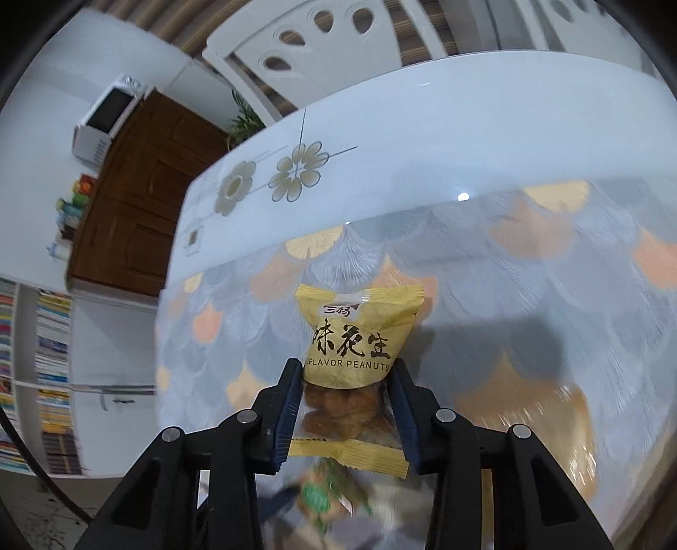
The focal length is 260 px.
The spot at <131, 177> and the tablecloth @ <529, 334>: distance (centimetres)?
I get 139.4 cm.
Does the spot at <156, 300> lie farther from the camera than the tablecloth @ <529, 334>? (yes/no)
yes
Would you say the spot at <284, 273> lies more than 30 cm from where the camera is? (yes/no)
no
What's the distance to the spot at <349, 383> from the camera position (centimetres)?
That's 10.4 cm.
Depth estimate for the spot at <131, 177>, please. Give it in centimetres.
That's 81.1 cm.
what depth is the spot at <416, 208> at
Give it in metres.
Estimated at 0.166 m.
